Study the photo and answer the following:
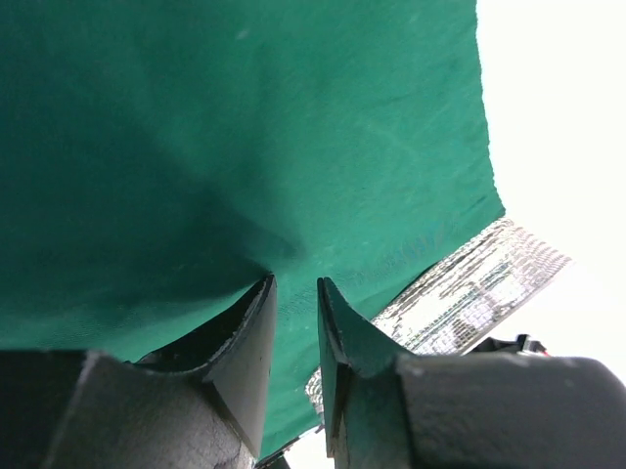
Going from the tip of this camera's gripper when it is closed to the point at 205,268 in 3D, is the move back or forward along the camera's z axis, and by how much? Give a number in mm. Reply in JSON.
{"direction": "back", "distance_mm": 28}

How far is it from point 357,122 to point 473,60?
0.046 m

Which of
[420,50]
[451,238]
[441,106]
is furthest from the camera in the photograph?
[451,238]

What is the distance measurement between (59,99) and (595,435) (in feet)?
0.261

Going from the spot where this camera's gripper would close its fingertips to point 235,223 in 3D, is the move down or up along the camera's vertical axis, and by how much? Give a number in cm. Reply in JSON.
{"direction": "up", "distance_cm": 2.2}

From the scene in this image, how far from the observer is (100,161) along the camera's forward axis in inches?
2.90

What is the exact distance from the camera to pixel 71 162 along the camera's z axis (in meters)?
0.071

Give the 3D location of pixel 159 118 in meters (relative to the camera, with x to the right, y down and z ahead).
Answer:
(-0.029, -0.023, 0.074)

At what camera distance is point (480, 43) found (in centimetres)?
11.6

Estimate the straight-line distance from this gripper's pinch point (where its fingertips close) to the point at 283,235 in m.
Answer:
0.025

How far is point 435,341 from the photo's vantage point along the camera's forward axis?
12.18 inches

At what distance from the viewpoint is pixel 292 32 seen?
0.076 m

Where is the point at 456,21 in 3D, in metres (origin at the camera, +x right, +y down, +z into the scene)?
(0.039, -0.058, 0.101)

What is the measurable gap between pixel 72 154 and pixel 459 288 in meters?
0.297

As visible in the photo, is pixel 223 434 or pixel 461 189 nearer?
pixel 223 434

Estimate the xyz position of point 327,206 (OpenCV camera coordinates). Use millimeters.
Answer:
(6, -11, 135)

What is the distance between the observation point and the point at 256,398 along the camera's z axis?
97 mm

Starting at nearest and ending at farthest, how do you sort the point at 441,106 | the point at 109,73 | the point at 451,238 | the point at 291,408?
the point at 109,73 → the point at 441,106 → the point at 451,238 → the point at 291,408

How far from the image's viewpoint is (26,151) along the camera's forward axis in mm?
65

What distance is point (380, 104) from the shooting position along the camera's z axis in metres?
0.109

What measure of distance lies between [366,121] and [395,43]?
0.023m

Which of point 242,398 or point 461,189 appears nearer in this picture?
point 242,398

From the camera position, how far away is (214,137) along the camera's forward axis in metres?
0.085

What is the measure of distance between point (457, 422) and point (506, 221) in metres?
0.310

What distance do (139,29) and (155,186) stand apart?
34 mm

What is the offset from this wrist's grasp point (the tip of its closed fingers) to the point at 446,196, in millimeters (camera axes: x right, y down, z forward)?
(74, -39, 47)

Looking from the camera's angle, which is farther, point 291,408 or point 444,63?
point 291,408
